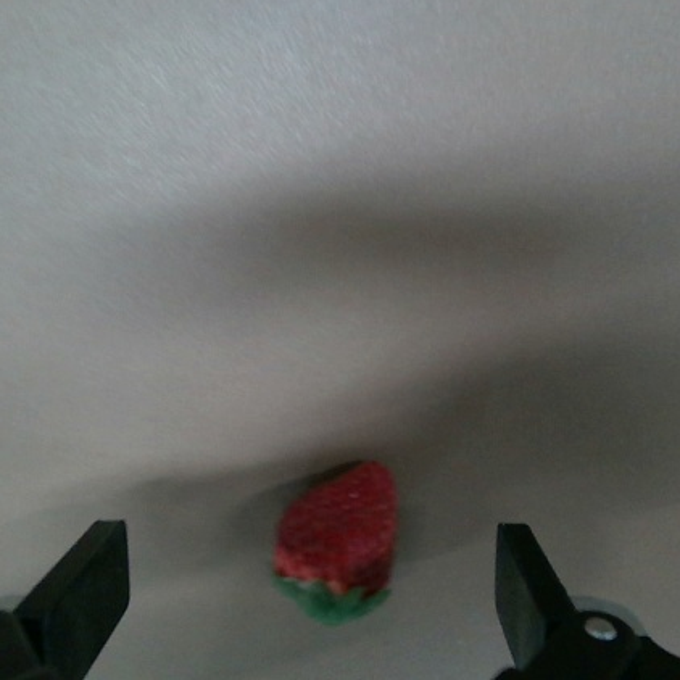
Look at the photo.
How far should the jaws open to grab the strawberry at x=335, y=534 (cm)? Format: JSON
Answer:
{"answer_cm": 2.9}
